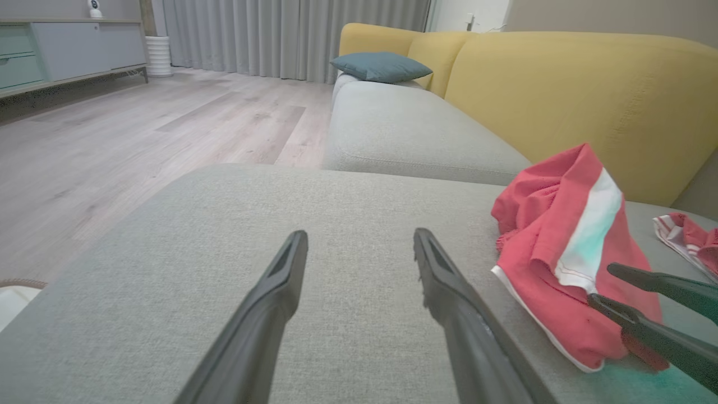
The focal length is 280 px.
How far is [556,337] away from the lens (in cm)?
19.5

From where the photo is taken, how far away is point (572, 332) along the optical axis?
7.48 inches

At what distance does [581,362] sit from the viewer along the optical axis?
0.625 ft

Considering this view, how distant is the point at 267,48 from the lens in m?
3.241

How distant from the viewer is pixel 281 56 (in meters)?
3.285

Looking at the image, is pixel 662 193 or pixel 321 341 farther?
pixel 662 193

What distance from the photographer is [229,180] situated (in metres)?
0.400

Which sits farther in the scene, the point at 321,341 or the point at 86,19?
the point at 86,19

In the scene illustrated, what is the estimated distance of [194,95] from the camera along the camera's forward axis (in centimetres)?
220.5

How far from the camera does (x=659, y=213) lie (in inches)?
19.30

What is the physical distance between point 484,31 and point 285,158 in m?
1.580

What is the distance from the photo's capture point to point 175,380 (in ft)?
0.569

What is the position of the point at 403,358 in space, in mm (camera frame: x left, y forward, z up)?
(-33, 199, -106)

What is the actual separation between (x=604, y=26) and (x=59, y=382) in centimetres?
152.8

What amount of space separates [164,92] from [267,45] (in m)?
1.527

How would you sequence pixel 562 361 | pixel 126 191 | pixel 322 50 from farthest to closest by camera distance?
pixel 322 50 > pixel 126 191 > pixel 562 361

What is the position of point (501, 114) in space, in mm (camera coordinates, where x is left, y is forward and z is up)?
(-509, 970, 356)

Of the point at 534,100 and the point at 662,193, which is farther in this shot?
the point at 534,100

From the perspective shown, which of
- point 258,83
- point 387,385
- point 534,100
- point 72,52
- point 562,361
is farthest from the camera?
point 258,83

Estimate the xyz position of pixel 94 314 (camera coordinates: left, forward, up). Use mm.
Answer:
(208, 206, -79)

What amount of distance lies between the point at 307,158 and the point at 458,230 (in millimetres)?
1181

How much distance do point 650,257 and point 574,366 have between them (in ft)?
0.804

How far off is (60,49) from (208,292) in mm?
2409
